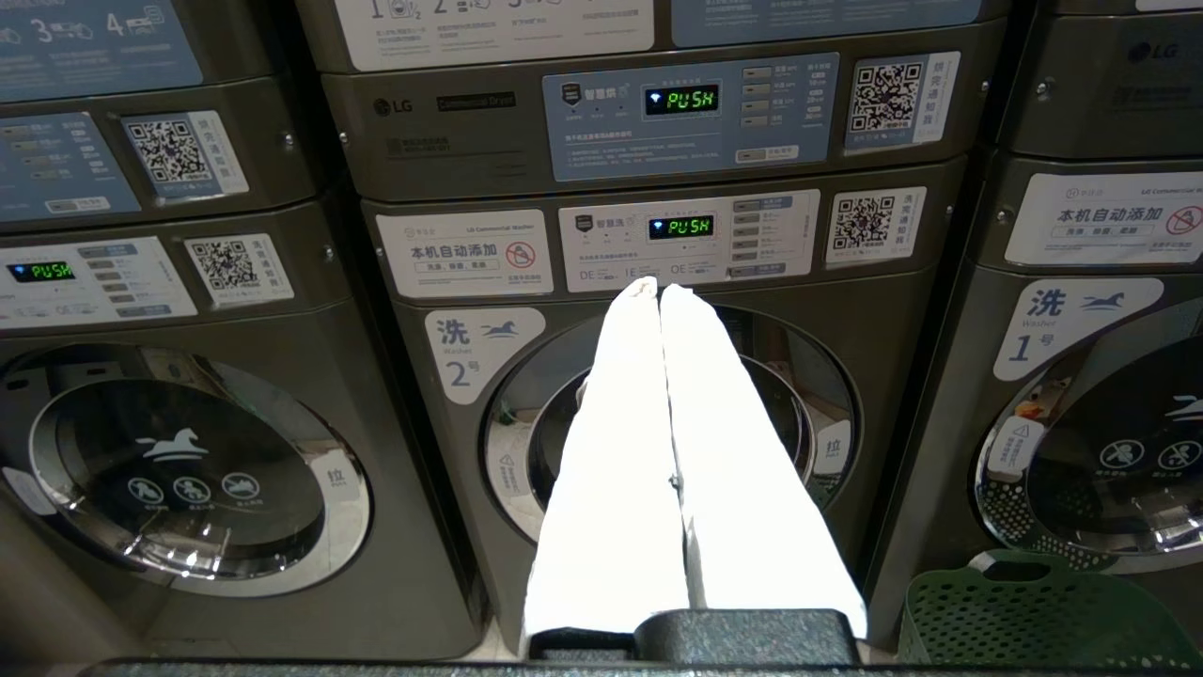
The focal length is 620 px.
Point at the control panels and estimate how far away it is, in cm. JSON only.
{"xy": [691, 123], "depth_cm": 61.2}
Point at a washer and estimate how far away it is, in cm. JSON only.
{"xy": [780, 329], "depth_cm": 77.1}
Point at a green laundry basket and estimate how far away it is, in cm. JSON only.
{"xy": [1033, 620], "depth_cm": 104.9}
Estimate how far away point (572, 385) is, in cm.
81.6
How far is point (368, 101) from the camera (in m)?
0.60
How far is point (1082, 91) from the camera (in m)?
0.59
